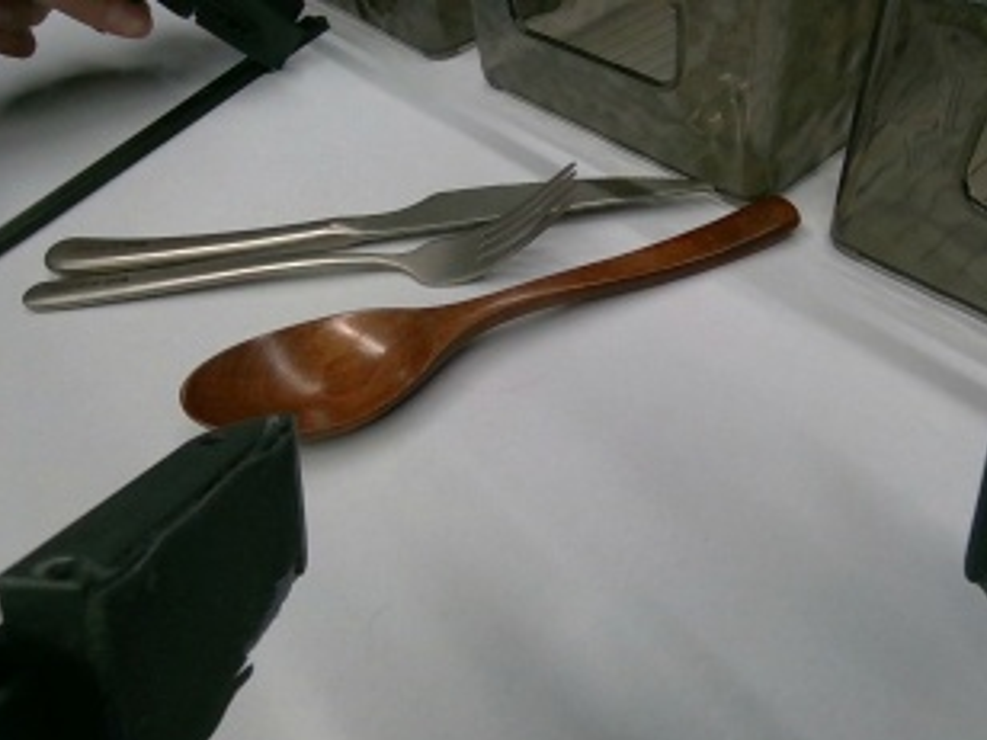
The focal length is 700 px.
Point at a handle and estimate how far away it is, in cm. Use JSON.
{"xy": [722, 241], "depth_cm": 21.1}
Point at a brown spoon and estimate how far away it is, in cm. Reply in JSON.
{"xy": [331, 370], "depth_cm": 18.6}
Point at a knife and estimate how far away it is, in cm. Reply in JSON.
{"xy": [456, 209], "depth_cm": 23.6}
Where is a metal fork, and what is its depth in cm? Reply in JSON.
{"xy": [453, 261], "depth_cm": 22.1}
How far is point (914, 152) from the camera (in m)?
0.178
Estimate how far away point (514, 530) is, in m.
0.161
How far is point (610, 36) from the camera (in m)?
0.319
